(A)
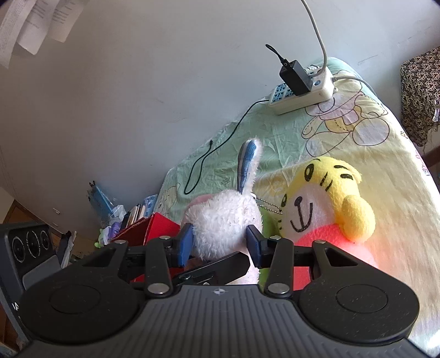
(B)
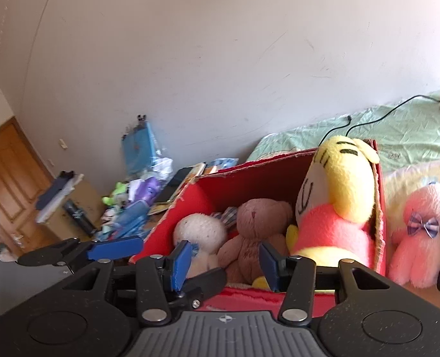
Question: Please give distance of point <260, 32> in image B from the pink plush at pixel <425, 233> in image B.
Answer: 61 cm.

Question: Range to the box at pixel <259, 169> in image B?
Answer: 33 cm.

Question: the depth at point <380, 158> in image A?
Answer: 22 cm.

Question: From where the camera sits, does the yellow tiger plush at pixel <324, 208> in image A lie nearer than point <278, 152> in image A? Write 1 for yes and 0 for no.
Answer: 1

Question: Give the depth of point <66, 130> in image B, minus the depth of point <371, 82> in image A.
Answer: 88 cm.

